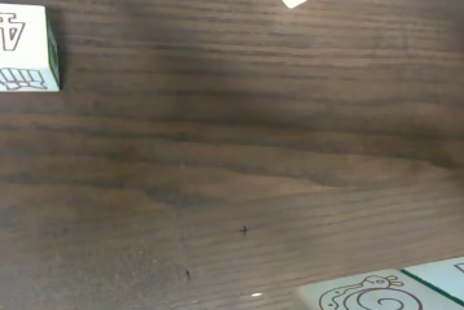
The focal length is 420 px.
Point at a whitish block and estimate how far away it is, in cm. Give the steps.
Position in the image: (9, 33)
Endpoints: (11, 4), (11, 91)
Size in pixels = 91 - 4 = 87 px
True size: about 3.8 cm
Distance = focal length * true size / size in pixels = 420 * 3.8 / 87 = 18.3 cm
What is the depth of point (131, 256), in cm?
21.0
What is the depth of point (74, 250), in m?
0.202
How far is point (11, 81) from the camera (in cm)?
19.2
